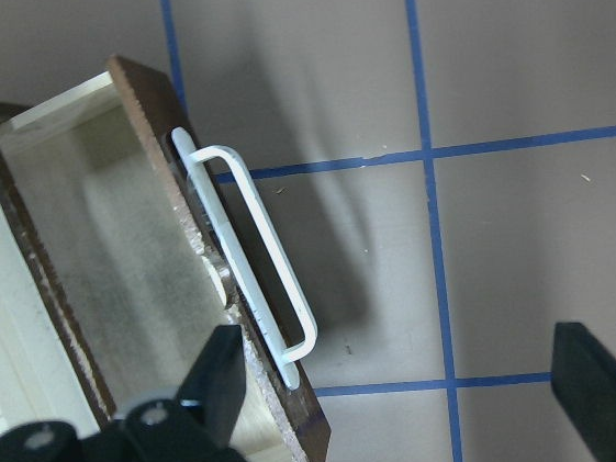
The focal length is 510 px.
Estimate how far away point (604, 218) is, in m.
0.489
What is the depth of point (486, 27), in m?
0.475
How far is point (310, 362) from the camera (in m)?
0.532
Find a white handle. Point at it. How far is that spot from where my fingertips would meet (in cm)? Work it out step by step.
Where the fingertips would meet: at (397, 335), depth ≈ 15.9 cm
White handle: at (193, 157), depth ≈ 35.6 cm
Ahead = object depth - fingertip depth = 35.6 - 15.9 = 19.7 cm
Right of the fingertips ≈ -12.7 cm
Down from the fingertips ≈ -7.6 cm
Distance = √(ahead² + right² + down²) = √(19.7² + (-12.7)² + (-7.6)²) = 24.6 cm
